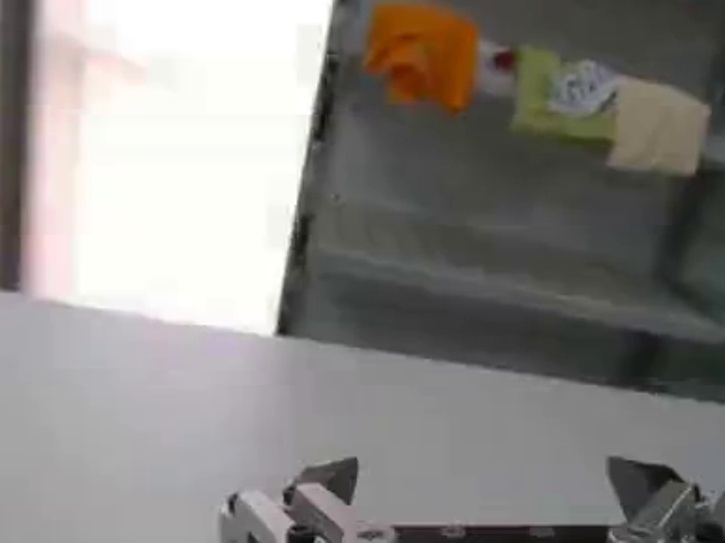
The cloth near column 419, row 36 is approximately 17.8 centimetres in width.
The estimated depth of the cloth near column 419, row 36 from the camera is 99.1 centimetres.
